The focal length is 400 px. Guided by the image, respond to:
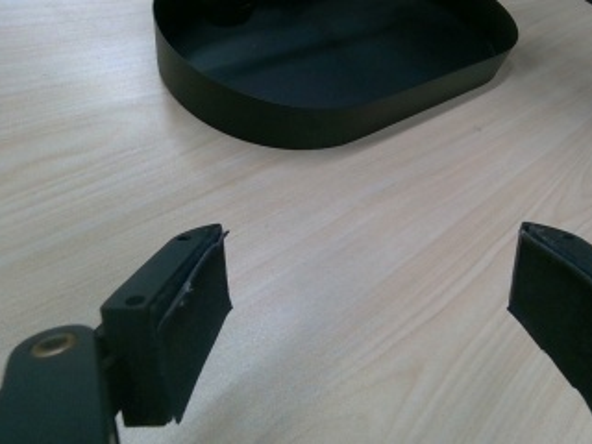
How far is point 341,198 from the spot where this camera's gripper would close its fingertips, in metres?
0.10

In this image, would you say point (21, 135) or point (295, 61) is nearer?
point (21, 135)

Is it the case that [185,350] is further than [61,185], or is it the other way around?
[61,185]

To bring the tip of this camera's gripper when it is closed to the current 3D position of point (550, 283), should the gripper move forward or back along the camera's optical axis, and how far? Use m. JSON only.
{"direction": "back", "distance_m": 0.032}

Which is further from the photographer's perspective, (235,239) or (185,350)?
(235,239)

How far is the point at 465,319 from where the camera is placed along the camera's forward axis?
0.18 m

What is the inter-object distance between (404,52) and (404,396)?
255 mm

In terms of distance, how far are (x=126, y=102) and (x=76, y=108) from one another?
23 millimetres

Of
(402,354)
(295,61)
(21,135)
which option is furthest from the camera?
(295,61)

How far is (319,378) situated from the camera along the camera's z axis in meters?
0.15

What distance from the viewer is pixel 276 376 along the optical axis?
0.15m

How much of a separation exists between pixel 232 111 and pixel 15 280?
11.7 centimetres

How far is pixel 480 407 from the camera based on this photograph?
0.16 m

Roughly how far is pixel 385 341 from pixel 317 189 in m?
0.08

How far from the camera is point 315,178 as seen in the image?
214 mm

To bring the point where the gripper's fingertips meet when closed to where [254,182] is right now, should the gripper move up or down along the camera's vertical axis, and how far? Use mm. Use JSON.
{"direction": "up", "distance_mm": 28}

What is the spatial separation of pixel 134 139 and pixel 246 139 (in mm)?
55

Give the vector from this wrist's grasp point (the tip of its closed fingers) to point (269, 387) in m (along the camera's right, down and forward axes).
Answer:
(-0.029, 0.054, 0.037)

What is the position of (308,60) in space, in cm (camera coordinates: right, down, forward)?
(0.9, -11.1, 27.5)

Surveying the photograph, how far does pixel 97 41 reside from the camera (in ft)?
0.80

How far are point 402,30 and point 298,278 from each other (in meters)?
0.25

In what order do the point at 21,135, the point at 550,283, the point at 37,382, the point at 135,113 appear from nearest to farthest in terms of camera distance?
the point at 37,382 < the point at 550,283 < the point at 21,135 < the point at 135,113

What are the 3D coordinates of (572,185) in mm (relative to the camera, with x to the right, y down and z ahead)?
(186, -24, 254)

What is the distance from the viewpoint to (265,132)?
0.21 meters

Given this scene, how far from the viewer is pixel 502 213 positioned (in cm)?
22.5

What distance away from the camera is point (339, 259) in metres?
0.19

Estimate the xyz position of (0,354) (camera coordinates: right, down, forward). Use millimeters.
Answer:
(-98, 44, 142)
